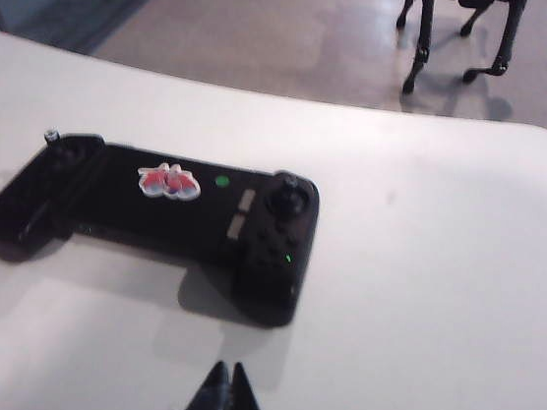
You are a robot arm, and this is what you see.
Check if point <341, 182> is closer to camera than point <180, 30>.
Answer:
yep
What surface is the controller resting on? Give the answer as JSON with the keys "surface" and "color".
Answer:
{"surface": "table", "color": "white"}
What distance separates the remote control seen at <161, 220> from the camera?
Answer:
301 mm
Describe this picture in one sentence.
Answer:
A black game-style controller with a red sticker lies on a white table, with the dark legs of a robot or similar object on the floor beyond and a dark gripper tip at the bottom edge.
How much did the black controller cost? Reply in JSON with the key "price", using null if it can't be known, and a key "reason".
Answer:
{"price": null, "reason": "The photo does not show what the controller cost."}
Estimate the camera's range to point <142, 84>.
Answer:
456 mm
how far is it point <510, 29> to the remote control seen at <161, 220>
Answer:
1441 mm
